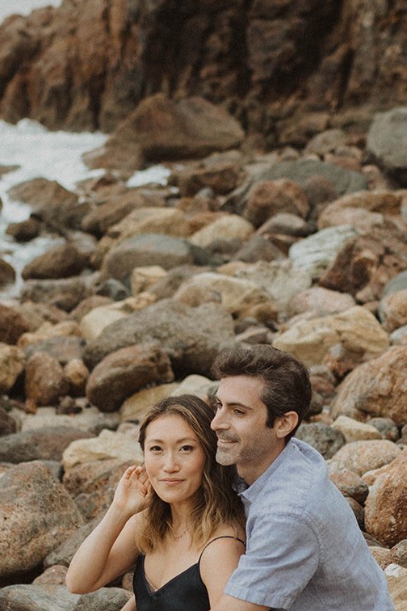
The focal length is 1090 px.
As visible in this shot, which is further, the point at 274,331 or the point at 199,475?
the point at 274,331

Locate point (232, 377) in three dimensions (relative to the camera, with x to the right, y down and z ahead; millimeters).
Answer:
(94, 235, 3571)

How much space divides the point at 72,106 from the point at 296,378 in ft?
79.8

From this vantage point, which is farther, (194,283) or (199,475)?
(194,283)

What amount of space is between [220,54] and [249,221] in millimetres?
10025

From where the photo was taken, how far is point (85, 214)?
18.5 m

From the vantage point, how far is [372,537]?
555cm

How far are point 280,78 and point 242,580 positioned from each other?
2129cm

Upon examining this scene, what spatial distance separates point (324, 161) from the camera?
18.2m

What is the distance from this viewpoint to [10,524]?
5980 mm

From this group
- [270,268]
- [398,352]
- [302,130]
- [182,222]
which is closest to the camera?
[398,352]

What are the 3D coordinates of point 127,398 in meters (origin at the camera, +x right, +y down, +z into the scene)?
(-0.65, 0.78, 9.19)

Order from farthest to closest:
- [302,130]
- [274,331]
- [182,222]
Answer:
[302,130]
[182,222]
[274,331]

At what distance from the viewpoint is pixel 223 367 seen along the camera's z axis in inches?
142

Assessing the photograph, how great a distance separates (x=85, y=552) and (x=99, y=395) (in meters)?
5.18

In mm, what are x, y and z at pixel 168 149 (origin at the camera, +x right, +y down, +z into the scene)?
(-728, -3193, 22766)

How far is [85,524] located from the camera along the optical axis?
20.5 ft

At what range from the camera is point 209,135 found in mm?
22828

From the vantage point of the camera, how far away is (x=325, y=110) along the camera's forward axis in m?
23.4

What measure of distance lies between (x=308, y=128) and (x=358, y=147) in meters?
2.76

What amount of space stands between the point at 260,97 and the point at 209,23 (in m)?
2.11

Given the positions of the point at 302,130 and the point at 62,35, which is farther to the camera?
the point at 62,35

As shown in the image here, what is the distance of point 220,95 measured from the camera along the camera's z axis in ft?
80.4
